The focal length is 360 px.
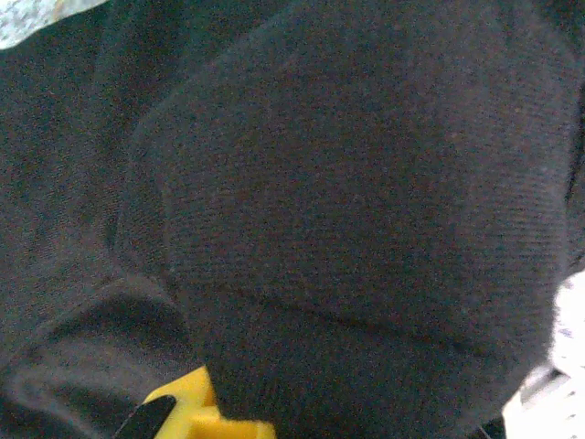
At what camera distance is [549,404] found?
1.044 feet

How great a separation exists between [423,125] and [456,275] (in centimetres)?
2.5

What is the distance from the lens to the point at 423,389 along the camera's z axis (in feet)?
0.18

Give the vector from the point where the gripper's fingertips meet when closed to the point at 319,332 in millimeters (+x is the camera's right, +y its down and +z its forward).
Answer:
(3, -17, -36)

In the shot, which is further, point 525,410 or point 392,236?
point 525,410

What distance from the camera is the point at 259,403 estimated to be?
0.06 m

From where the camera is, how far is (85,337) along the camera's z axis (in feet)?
0.49

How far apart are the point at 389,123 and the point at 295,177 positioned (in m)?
0.02

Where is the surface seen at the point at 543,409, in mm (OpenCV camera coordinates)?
(223, 169, 316)

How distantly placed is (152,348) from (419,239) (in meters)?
0.14

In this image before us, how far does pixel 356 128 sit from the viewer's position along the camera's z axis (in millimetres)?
61

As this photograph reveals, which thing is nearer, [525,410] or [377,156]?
[377,156]

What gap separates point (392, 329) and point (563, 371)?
38.0cm

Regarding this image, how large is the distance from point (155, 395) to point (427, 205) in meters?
0.06

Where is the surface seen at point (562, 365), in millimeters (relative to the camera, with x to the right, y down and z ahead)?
(249, 135, 327)

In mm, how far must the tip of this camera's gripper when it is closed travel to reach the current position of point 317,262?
45

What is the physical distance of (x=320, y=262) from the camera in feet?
0.19

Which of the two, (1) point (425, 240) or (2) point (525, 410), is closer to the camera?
(1) point (425, 240)

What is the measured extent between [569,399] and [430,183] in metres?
0.39

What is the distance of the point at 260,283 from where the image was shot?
2.36 inches

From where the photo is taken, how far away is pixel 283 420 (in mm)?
54

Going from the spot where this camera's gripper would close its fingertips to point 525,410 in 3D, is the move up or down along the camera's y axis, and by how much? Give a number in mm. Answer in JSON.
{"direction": "down", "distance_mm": 136}

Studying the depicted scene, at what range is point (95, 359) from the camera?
0.499 ft

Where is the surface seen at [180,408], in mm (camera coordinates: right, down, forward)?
(-19, 32, 60)
